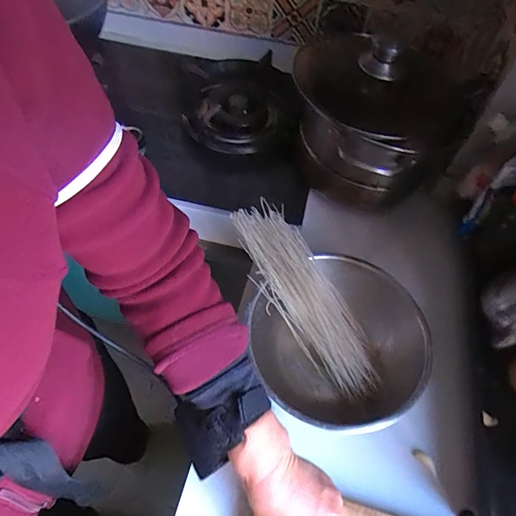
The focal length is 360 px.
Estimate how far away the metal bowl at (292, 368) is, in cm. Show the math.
Endpoints: (250, 344), (431, 344)
Physical size ≈ 23.4 cm
Size in pixels = 431 - 250 = 181 px
Distance = focal length * physical size / size in pixels = 360 * 23.4 / 181 = 46.5 cm
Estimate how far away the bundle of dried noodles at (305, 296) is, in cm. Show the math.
Endpoints: (245, 208), (365, 395)
Physical size ≈ 29.0 cm
Size in pixels = sqrt((365 - 245)^2 + (395 - 208)^2) = 222 px
Distance = focal length * physical size / size in pixels = 360 * 29.0 / 222 = 47.0 cm
